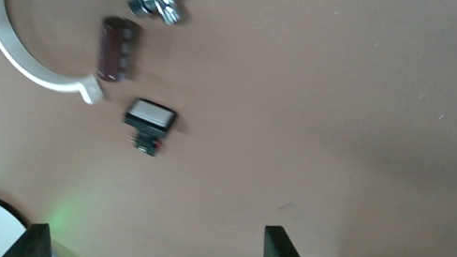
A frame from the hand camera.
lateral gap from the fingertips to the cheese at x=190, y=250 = not in this picture
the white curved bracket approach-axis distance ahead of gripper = 25.7 cm
